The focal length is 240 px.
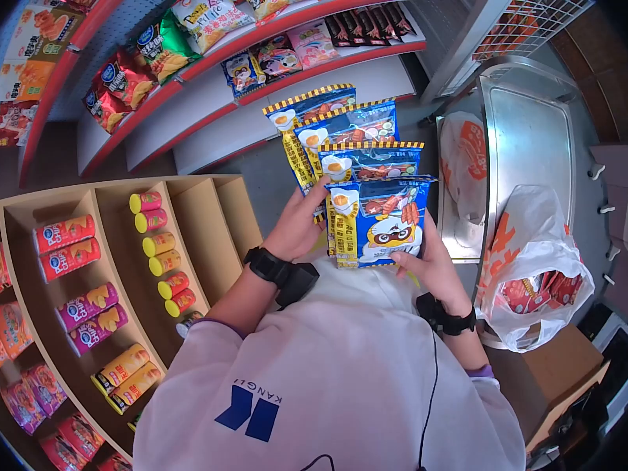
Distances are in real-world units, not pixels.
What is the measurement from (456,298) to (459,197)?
78.4cm

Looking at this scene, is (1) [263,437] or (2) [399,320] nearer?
(1) [263,437]

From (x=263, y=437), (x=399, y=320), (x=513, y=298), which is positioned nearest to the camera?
(x=263, y=437)

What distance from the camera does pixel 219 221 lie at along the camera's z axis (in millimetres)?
1059

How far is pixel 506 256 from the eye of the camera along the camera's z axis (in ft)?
1.438

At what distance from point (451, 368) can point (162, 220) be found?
2.933 ft

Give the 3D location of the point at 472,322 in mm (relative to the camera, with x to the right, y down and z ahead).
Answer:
(228, 125, 275)

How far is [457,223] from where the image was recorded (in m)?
0.954

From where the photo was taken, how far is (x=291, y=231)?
0.306 metres

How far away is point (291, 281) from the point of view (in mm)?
325

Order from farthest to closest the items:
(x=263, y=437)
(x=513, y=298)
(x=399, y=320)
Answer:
(x=513, y=298) > (x=399, y=320) > (x=263, y=437)

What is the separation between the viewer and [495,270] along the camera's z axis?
451 millimetres

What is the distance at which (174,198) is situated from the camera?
3.254ft

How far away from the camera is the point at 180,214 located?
1.021 m

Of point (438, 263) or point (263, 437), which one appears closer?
point (263, 437)

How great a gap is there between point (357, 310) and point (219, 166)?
1.255m

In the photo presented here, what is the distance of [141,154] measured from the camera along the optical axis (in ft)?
2.658

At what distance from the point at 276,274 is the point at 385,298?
161 mm

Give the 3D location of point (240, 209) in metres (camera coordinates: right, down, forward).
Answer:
(-0.392, -0.137, 1.233)

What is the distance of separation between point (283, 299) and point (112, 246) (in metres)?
1.157

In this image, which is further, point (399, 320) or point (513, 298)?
point (513, 298)

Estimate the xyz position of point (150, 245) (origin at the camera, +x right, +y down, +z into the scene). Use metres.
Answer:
(-0.544, 0.038, 0.667)

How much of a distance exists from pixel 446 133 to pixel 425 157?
0.297 meters
